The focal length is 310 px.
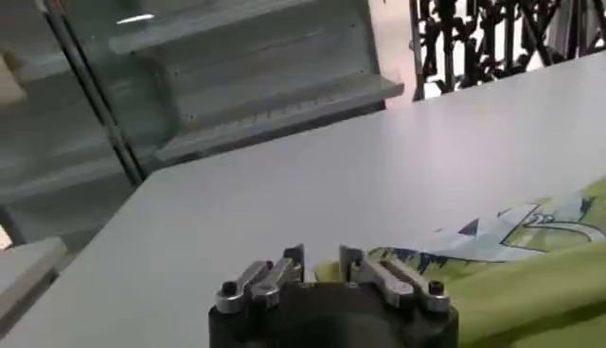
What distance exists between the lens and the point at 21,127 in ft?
4.425

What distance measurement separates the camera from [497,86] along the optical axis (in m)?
0.616

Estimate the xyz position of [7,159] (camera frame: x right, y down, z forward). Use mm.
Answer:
(-1331, -84, 1393)

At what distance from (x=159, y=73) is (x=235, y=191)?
3.474ft

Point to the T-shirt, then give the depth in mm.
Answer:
[530,285], 200 mm

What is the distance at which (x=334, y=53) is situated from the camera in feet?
4.420

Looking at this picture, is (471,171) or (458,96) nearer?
(471,171)

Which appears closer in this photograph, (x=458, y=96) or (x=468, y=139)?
(x=468, y=139)

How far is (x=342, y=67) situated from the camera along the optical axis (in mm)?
1373

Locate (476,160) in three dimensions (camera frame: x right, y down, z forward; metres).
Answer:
(0.216, -0.022, 0.389)

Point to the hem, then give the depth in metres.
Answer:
[329,272], 0.239 metres

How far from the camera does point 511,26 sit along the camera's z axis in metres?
1.169

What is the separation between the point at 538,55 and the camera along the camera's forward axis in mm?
1265

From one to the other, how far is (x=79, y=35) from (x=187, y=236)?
80.9 centimetres

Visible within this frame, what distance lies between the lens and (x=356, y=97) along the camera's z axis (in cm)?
106.3

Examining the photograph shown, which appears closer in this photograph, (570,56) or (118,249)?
(118,249)

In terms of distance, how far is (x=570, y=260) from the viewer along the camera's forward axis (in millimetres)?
209

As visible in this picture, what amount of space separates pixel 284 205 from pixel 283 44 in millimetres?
1088

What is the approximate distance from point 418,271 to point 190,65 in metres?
1.331
